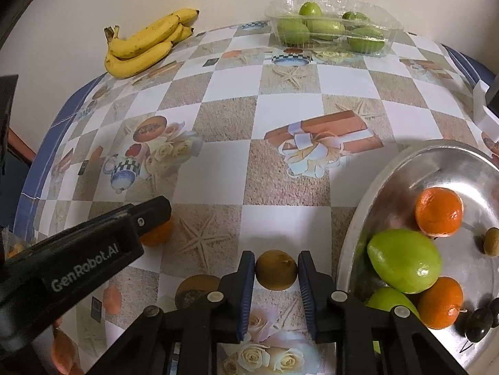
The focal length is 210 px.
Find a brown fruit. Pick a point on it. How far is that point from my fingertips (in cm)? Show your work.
Where the fingertips would meet: at (275, 261), depth ≈ 12.9 cm
Brown fruit: at (276, 269), depth ≈ 11.5 cm
Ahead = object depth - fingertip depth = 11.5 - 12.9 = -1.4 cm
Right of the fingertips ≈ 0.1 cm
Down from the fingertips ≈ 0.1 cm
Distance = √(ahead² + right² + down²) = √((-1.4)² + 0.1² + 0.1²) = 1.4 cm
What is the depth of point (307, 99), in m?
0.192
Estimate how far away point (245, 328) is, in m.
0.073
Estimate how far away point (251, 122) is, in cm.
18.8
